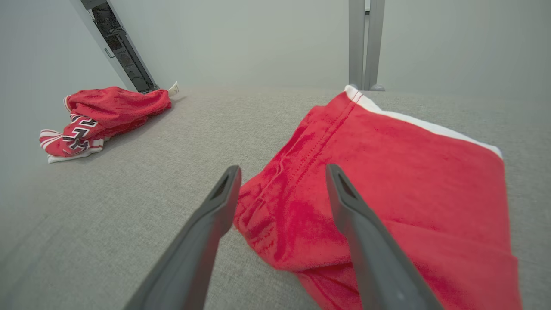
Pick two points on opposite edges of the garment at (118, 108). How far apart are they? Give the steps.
Physical span: about 24.1 cm
Edges: (39, 141), (165, 90)
Apparent span = sqrt((165 - 39)^2 + (141 - 90)^2) = 136 px
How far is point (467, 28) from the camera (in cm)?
41.8
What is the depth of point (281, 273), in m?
0.143
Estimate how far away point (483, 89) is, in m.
0.470
